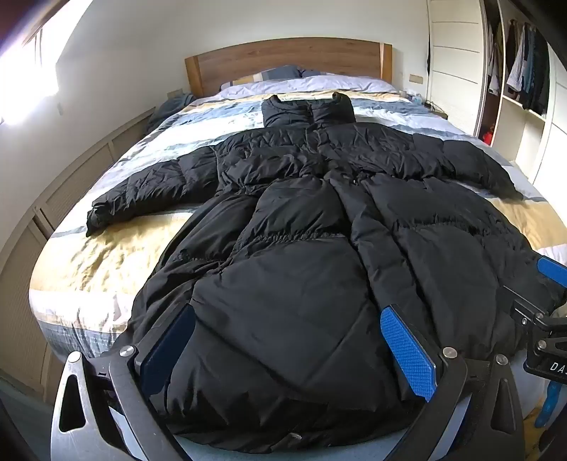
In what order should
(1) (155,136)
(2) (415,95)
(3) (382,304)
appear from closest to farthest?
(3) (382,304) < (1) (155,136) < (2) (415,95)

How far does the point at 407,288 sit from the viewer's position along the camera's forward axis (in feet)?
0.56

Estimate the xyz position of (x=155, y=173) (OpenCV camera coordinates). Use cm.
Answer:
(-30.7, -15.9, 42.6)

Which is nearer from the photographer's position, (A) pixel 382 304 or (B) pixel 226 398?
(B) pixel 226 398

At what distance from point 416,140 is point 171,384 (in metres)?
0.69

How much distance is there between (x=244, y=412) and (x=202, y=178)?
410 mm

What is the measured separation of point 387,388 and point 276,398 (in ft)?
0.25

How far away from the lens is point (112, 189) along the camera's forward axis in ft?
1.26

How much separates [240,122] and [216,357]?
0.86 m

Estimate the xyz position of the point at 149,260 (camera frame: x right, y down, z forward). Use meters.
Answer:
(-0.232, 0.032, 0.315)

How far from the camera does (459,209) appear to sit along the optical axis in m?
0.28

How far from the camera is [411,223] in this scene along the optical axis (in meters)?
0.24

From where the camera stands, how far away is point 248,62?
1.39 metres

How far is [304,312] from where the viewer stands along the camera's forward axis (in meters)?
0.17

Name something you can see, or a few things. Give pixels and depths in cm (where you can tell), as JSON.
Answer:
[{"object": "open wardrobe", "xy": [514, 78]}, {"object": "bed", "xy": [106, 255], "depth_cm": 33.6}, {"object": "wooden headboard", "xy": [287, 58], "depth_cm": 138.7}, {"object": "long black puffer coat", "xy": [300, 220], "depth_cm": 24.9}]

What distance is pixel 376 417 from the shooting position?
0.10 metres

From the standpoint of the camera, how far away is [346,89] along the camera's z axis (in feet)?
4.17

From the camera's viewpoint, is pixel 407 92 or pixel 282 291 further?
pixel 407 92
